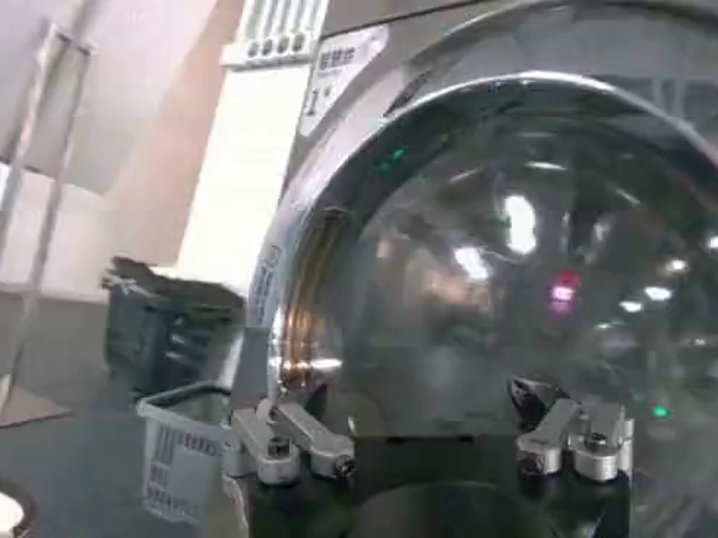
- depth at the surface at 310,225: 1.6 feet
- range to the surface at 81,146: 5.3 feet
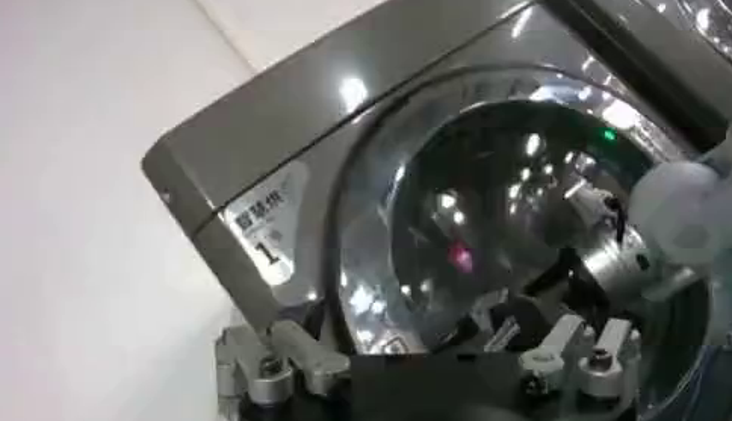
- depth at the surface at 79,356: 4.0 feet
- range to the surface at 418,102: 2.2 feet
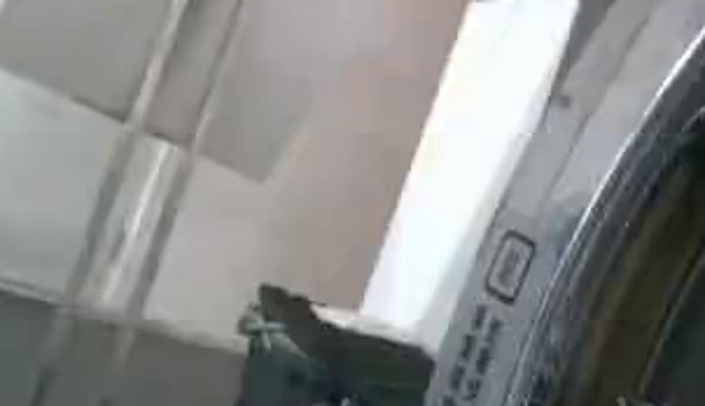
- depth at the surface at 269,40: 5.2 feet
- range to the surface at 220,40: 4.9 feet
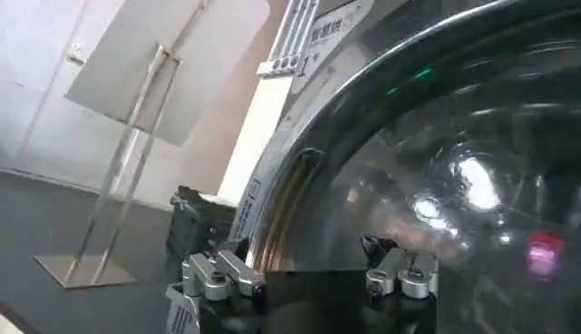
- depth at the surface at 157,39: 4.4 feet
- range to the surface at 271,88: 7.1 feet
